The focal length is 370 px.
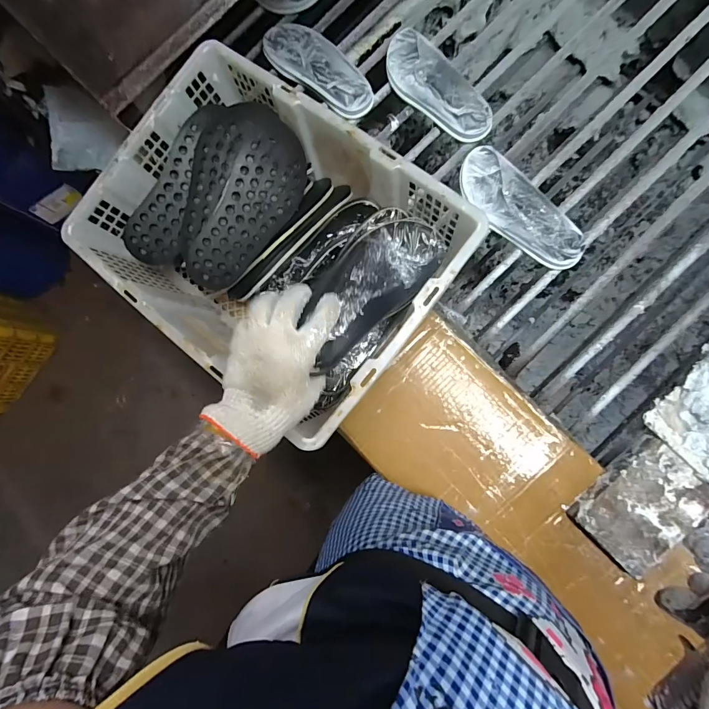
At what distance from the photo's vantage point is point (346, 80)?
2.288 feet

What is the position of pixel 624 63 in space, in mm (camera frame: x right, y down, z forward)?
(694, -747, 960)

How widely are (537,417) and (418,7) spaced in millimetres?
858

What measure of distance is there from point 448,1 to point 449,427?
0.90 meters

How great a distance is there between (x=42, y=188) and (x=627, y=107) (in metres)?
1.98

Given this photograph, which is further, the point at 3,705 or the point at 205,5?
the point at 205,5

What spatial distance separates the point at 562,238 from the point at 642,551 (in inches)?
18.39

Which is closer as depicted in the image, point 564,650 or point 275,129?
point 564,650

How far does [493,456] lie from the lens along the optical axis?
0.56 meters

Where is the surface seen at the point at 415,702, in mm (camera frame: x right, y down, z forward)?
(28, 163, 175)

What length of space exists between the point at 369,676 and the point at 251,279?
0.53 m

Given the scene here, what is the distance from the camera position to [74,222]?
0.53 meters

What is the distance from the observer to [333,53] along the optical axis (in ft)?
2.36

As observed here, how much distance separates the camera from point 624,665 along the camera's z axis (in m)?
0.50

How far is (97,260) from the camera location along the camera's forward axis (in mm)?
524

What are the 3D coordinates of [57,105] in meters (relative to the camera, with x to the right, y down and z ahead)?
(-0.558, -0.467, 0.702)

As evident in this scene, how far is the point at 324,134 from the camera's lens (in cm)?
51.9

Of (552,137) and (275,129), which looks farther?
(552,137)

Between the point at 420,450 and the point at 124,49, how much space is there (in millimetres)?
699

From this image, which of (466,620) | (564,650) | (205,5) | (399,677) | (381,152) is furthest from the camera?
(205,5)

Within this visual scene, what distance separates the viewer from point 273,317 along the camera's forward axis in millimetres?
378

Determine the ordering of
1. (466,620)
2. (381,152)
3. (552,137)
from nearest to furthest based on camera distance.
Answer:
(466,620), (381,152), (552,137)

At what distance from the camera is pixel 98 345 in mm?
1686
